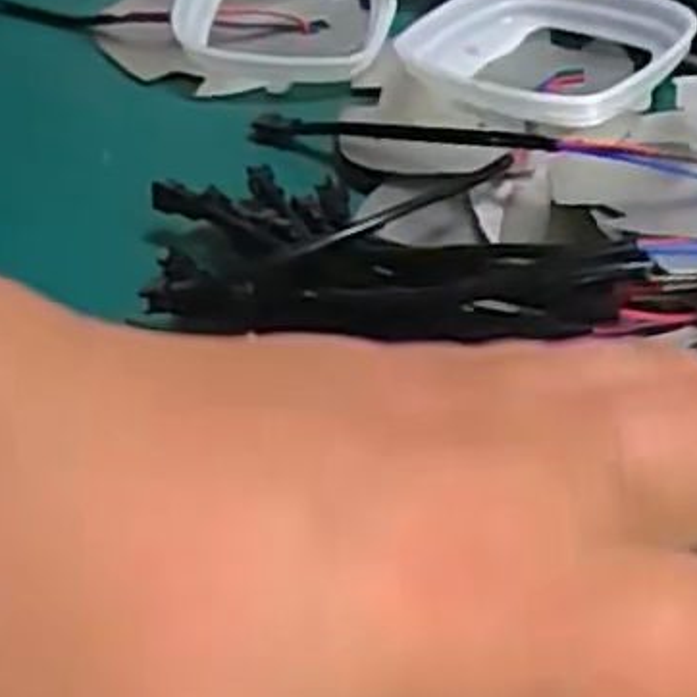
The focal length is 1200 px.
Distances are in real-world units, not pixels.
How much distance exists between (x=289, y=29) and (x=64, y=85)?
0.12 meters

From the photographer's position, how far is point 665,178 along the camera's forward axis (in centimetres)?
36.8

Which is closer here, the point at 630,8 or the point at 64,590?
the point at 64,590

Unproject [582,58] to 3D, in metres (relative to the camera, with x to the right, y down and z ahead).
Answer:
(0.094, -0.117, 0.472)

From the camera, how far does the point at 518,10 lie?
19.09 inches

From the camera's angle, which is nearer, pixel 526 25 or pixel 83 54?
pixel 526 25

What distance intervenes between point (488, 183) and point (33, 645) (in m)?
0.27

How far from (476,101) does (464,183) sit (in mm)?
59

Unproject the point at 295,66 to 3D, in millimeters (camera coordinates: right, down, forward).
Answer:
(-21, -113, 478)

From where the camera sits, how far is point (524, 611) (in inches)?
6.01

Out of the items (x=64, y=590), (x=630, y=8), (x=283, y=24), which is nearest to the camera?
(x=64, y=590)

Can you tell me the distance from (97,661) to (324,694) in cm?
2.9

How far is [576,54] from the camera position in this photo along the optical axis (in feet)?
1.55

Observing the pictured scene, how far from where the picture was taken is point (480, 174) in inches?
15.53

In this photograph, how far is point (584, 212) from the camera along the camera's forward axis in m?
0.35

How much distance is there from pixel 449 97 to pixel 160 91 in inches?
5.32

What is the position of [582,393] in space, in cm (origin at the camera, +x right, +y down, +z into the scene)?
(3.5, 0.7, 18.0)

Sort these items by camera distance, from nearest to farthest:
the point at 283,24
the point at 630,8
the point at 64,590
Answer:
the point at 64,590
the point at 630,8
the point at 283,24

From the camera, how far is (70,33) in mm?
551

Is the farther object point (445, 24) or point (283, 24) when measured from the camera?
point (283, 24)

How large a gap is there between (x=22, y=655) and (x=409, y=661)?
49 mm

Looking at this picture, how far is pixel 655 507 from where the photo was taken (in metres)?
0.17

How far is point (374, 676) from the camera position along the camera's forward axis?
152mm
